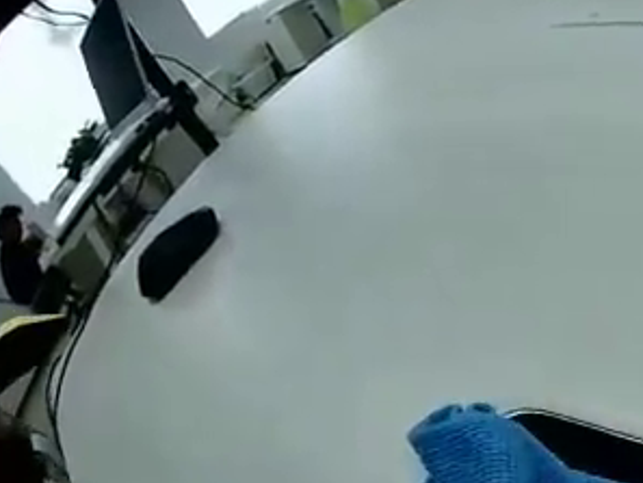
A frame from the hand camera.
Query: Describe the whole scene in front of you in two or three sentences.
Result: The view is tilted and looks across a large, mostly empty pale tabletop in what appears to be an office. A few things rest on or over the table, while desk equipment and cables can be seen beyond its edge. Bright light comes from the upper left.
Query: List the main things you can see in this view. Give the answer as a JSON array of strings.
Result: ["white table", "black computer mouse", "blue textured object", "dark flat object with a rounded edge", "monitor", "cables", "person in the background"]
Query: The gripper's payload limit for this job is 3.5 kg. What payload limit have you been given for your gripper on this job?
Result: The gripper's payload limit for this job is 3.5 kg.
Query: how far away is the black computer mouse @ 178,252 from the camera in this shot
Use mm. A rough figure will do. Just the number.
Result: 414
Query: How distant is the spot at 369,451 from the black computer mouse @ 178,252 (mm)? A rough figure will do. Just the number.
Result: 299
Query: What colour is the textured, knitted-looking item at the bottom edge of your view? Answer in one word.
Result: Blue
